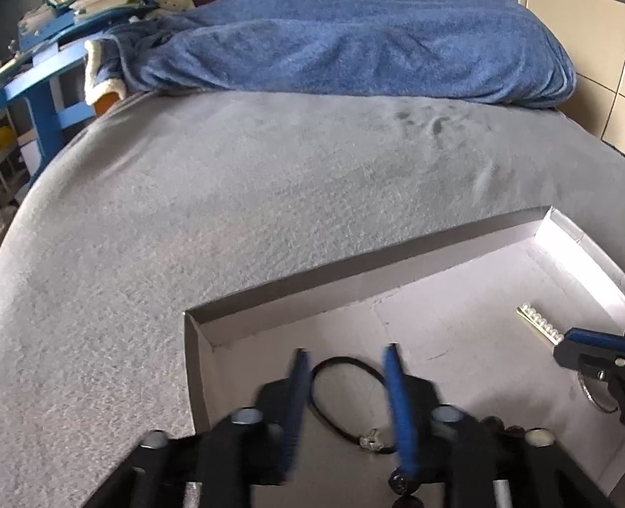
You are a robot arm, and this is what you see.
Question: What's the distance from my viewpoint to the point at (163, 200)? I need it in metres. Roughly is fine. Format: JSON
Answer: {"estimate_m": 0.30}

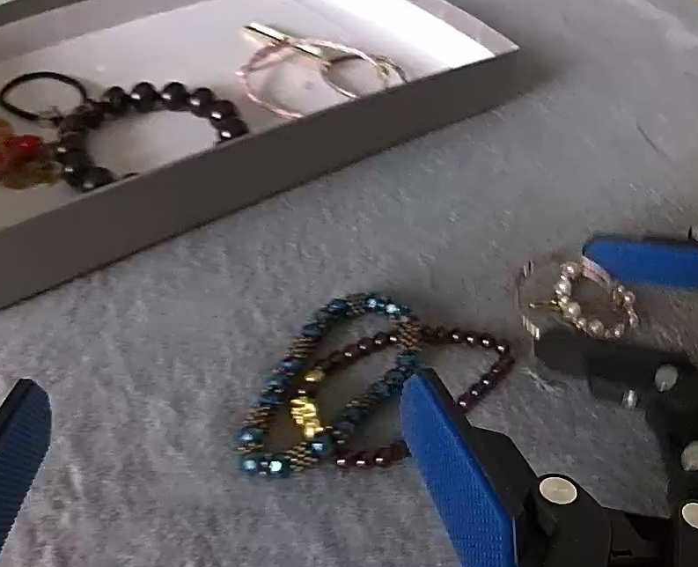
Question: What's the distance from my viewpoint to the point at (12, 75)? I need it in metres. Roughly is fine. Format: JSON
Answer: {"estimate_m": 0.24}

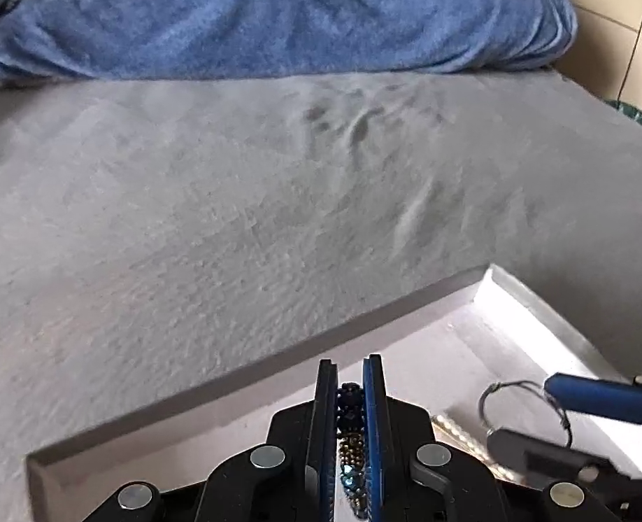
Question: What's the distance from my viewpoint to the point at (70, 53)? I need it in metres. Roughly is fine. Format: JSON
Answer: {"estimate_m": 0.59}

